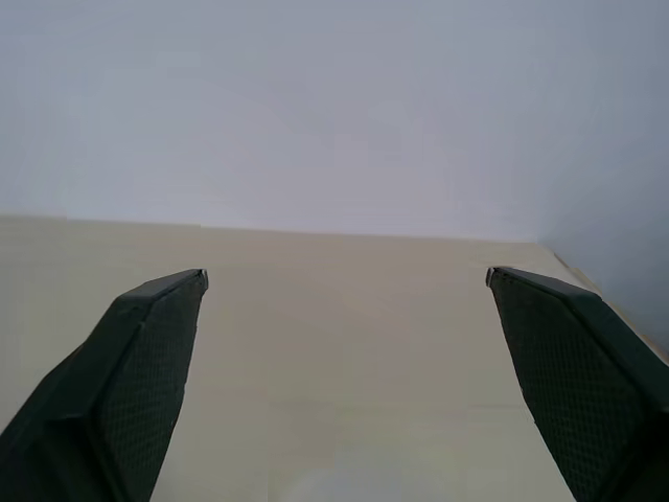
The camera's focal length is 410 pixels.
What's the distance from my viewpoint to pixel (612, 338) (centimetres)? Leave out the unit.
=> 6.5
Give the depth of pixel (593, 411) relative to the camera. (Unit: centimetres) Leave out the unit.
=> 6.5
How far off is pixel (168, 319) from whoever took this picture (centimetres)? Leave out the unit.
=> 8.0
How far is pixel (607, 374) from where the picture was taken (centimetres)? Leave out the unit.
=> 6.2
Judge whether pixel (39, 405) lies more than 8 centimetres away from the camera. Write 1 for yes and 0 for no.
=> 0
